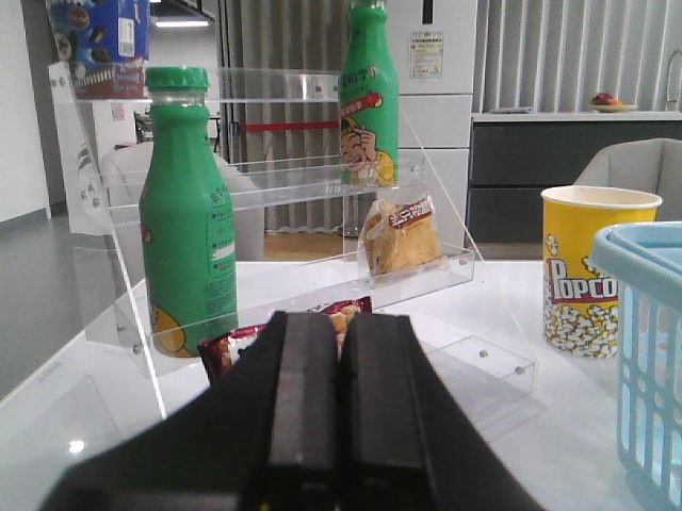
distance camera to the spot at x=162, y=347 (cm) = 37.6
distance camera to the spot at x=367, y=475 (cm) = 6.9
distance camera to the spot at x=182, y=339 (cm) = 37.5
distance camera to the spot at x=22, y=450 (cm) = 44.0
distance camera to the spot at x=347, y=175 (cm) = 54.3
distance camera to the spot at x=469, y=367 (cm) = 57.0
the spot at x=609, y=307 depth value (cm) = 56.3
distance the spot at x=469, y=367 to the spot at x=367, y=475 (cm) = 53.2
